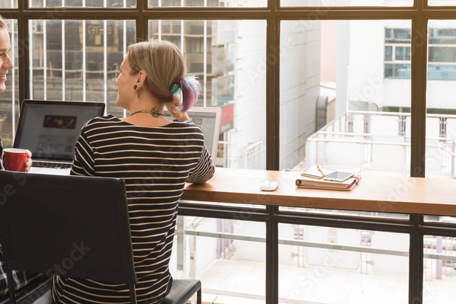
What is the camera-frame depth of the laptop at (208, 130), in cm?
246.1
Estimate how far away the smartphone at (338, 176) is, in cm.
219.7
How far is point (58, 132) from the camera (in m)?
2.533
